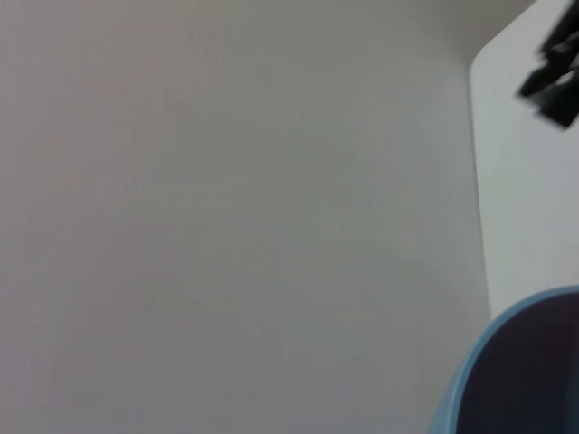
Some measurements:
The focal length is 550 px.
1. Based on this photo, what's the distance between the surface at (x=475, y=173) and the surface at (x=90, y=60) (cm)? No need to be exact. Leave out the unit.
42
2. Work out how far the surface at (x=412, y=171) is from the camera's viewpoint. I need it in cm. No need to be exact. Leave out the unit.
58
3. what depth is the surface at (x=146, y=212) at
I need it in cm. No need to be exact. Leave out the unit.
39
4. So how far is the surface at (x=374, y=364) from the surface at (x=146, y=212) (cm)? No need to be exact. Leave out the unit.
21
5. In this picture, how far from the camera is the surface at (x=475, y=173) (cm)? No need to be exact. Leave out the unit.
63
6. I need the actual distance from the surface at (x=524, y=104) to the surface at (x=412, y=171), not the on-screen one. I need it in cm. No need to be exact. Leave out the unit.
14
